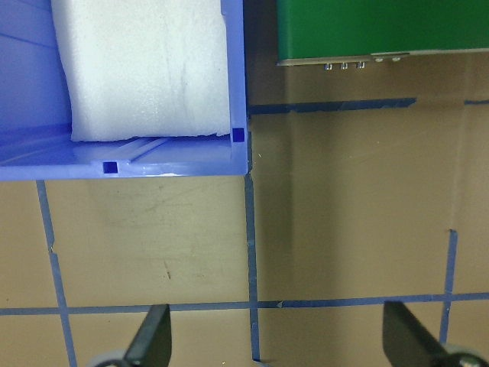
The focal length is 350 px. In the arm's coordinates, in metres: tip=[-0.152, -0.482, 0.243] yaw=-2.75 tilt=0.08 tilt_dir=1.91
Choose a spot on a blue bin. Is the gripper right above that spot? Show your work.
Blue bin: pixel (38, 151)
Spot straight below the gripper: (259, 192)
Error right in the image ≈ -0.197 m
Error up in the image ≈ 0.060 m
Image right, in the arm's axes = (cos(yaw), sin(yaw)) = (cos(-2.75), sin(-2.75)) = (-0.924, -0.382)
Image up, in the arm's axes = (-sin(yaw), cos(yaw)) = (0.382, -0.924)
Move = error right × image right + error up × image up = -0.197 × (-0.924, -0.382) + 0.060 × (0.382, -0.924) = (0.205, 0.020) m
Goal = tip + move = (-0.152, -0.482) + (0.205, 0.020) = (0.053, -0.462) m
Distance to move = √(0.205² + 0.020²) = 0.206 m
Lined up (within 0.02 m)? 0.206 ≥ 0.02, so no
